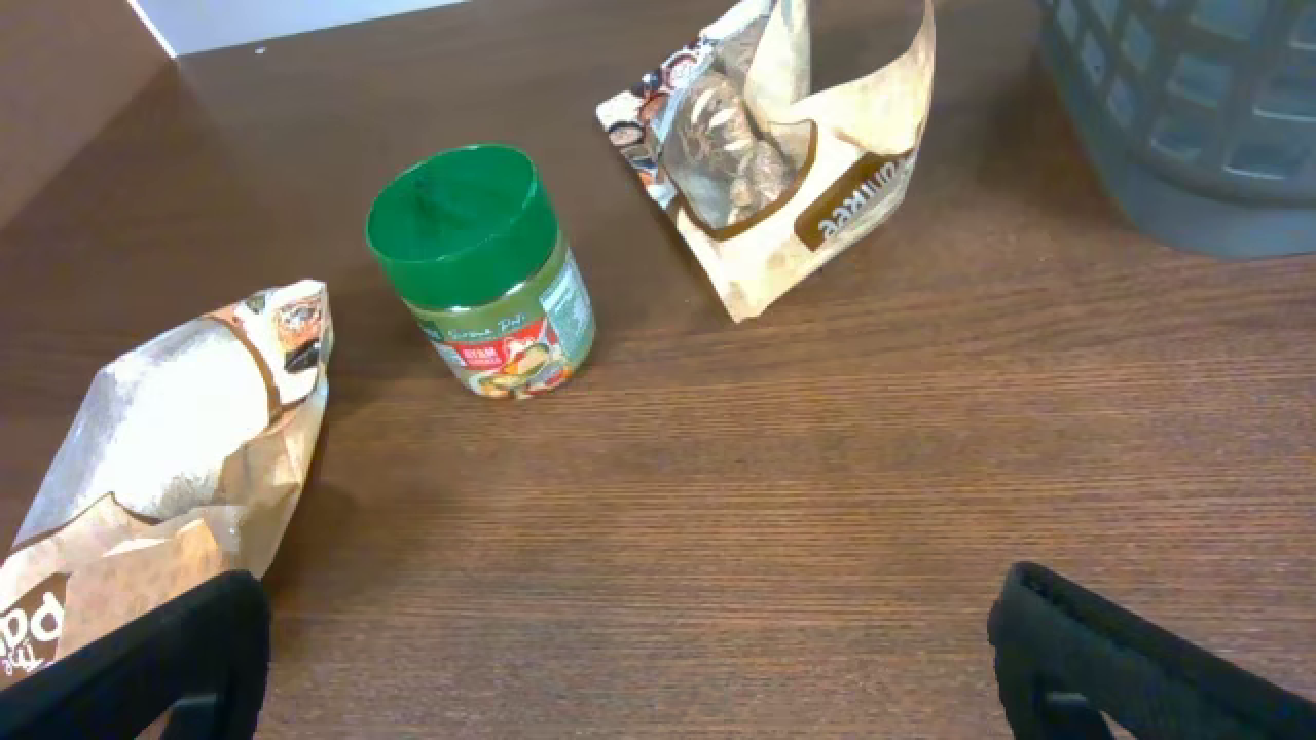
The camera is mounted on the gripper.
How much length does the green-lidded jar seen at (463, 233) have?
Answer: Around 10.1cm
